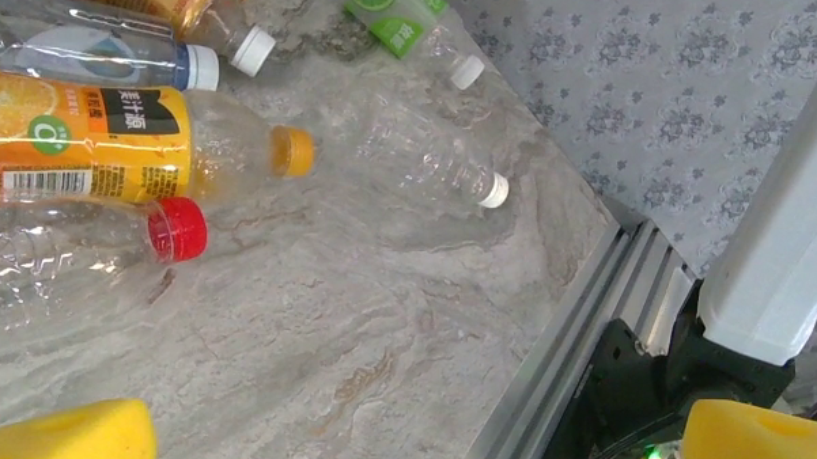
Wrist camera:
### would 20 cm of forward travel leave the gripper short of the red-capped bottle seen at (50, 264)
Nope.

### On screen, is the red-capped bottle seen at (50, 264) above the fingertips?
Yep.

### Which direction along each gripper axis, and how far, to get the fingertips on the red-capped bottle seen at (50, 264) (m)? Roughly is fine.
Left: 0.17 m, down: 0.05 m, forward: 0.14 m.

